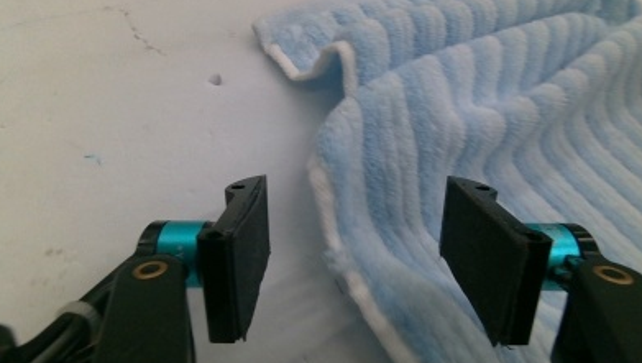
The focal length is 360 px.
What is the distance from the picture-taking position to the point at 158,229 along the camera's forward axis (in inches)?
3.09

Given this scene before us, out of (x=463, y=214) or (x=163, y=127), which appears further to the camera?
(x=163, y=127)

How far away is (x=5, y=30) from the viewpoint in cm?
15.4

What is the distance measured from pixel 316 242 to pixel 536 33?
0.508ft

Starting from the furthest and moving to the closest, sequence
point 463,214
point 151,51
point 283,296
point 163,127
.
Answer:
point 151,51
point 163,127
point 283,296
point 463,214

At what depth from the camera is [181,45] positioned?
0.167 m

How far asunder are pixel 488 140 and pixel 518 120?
0.91 inches

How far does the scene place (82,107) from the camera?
0.138 meters

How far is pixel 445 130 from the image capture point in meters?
0.131

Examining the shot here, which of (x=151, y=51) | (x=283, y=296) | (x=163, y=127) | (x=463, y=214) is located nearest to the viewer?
(x=463, y=214)

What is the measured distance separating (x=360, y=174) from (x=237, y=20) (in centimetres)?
12.1

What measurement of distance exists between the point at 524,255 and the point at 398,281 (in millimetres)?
42

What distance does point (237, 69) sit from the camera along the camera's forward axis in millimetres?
164

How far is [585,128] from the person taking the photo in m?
0.176

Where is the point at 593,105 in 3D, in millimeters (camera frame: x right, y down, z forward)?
(138, -38, 179)

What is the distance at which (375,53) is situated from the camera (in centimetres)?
15.0

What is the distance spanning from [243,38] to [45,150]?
0.099m

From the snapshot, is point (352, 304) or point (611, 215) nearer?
point (352, 304)

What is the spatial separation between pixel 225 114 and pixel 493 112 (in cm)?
11.0

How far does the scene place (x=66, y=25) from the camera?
0.531 feet

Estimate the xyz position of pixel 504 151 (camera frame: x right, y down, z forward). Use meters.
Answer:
(0.078, -0.012, 0.150)

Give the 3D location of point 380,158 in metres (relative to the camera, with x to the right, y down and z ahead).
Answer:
(0.019, -0.008, 0.118)

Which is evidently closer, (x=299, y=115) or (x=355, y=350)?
(x=355, y=350)
